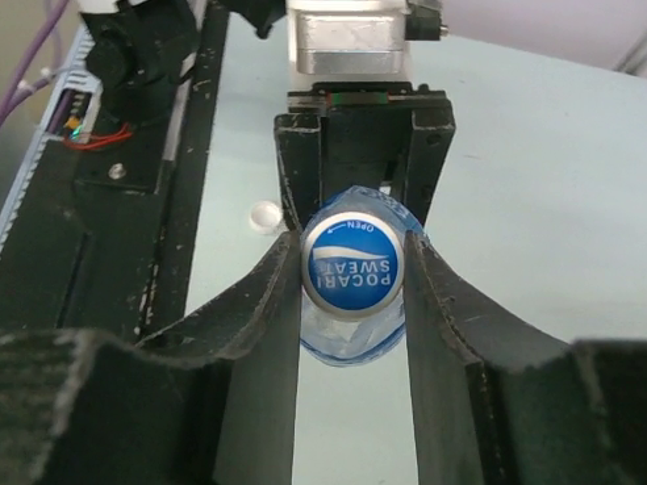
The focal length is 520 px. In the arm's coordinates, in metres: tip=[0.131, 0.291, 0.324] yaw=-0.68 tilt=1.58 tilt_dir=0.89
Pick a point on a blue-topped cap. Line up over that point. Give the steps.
Blue-topped cap: pixel (354, 259)
Where the gripper would land: (354, 242)
Error right in the image ≈ -0.003 m
Error up in the image ≈ -0.013 m
Image right, in the arm's axes = (cos(yaw), sin(yaw)) = (cos(-0.68), sin(-0.68)) = (0.778, -0.629)
Image up, in the arm's axes = (-sin(yaw), cos(yaw)) = (0.629, 0.778)
Move = error right * image right + error up * image up = -0.003 * (0.778, -0.629) + (-0.013) * (0.629, 0.778) = (-0.011, -0.008) m
Goal = tip + move = (0.131, 0.291) + (-0.011, -0.008) = (0.120, 0.283) m
Distance to move = sqrt((-0.011)^2 + (-0.008)^2) = 0.014 m
Lined up already (within 0.02 m)? 0.014 < 0.02, so yes
